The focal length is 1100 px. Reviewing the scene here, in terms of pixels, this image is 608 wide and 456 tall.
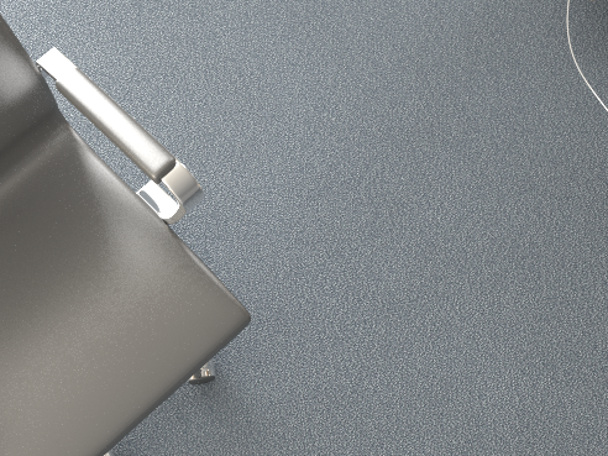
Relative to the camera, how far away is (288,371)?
2.32 meters

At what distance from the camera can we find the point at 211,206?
2.45m

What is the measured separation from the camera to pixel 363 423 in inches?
89.6

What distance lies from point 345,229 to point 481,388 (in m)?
0.45

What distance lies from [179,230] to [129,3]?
0.60 meters

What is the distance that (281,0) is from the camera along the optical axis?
261cm

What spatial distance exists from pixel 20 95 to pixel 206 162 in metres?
0.76

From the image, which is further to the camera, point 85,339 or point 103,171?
point 103,171

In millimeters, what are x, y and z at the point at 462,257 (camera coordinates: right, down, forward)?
(345, 64, 2386)

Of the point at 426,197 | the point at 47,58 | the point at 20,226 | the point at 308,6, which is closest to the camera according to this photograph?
the point at 47,58

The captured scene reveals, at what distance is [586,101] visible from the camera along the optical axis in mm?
2499

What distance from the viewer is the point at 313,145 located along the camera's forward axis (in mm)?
2485

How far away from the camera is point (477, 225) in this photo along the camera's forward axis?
2409mm

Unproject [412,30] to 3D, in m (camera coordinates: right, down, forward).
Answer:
(0.25, -0.46, 2.57)

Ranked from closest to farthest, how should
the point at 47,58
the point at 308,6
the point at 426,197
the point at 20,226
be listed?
the point at 47,58
the point at 20,226
the point at 426,197
the point at 308,6

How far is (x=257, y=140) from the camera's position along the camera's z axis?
2.49 meters

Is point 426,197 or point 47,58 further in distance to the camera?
point 426,197

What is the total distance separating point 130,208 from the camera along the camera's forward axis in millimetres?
1885

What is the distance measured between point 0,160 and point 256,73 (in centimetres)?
81

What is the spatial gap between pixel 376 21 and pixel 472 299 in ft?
2.32

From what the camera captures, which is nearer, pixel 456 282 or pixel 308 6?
pixel 456 282

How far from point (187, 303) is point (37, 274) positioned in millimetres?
267

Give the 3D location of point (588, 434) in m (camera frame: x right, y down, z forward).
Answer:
(0.58, 0.42, 2.25)
